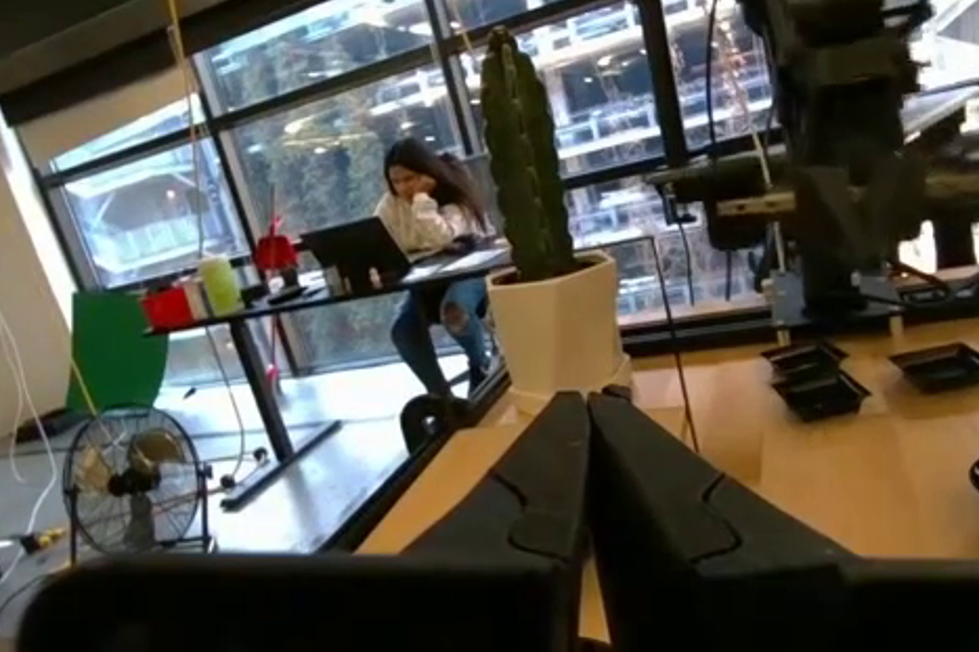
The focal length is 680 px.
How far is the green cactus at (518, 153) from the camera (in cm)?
65.9
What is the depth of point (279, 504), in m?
2.349
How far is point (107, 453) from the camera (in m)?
2.251
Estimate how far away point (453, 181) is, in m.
2.695
